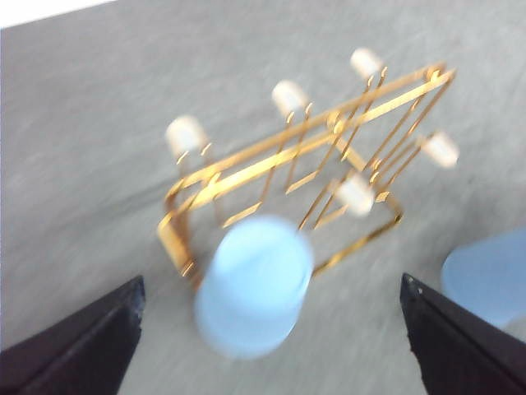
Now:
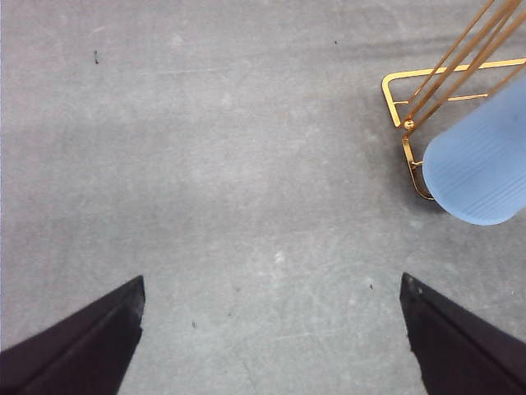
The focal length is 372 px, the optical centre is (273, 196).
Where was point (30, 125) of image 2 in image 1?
out of view
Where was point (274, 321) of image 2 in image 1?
out of view
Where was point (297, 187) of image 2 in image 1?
hidden
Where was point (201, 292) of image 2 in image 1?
out of view
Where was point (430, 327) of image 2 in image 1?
on the gripper
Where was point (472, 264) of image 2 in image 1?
[295, 373]
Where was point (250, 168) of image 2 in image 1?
hidden
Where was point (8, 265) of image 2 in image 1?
out of view
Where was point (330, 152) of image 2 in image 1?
hidden
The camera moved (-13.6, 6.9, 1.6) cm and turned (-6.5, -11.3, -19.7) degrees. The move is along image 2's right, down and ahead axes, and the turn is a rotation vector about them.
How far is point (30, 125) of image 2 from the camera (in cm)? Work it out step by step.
In image 1: out of view, so can't triangulate
Depth ≈ 33.5 cm
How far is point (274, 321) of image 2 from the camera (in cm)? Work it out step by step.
In image 1: out of view, so can't triangulate
Depth ≈ 30.0 cm
